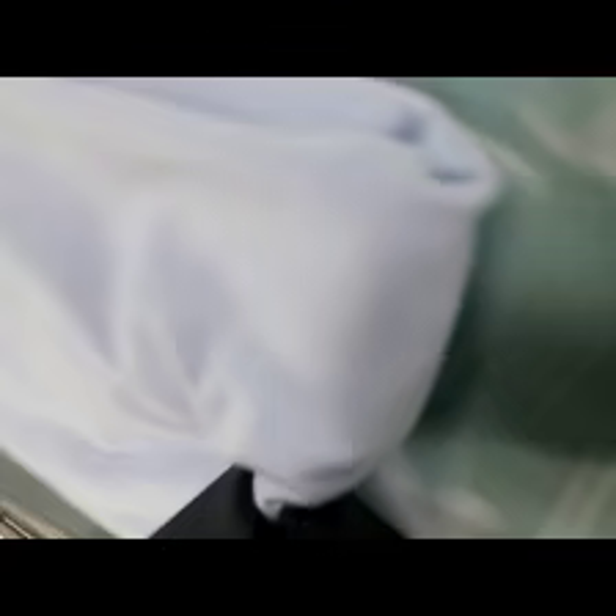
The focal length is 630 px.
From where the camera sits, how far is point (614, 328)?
0.108 meters

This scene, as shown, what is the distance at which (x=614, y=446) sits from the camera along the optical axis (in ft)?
0.400

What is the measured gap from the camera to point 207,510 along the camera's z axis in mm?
143

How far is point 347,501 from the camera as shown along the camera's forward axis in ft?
0.502

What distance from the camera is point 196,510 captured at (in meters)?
0.142
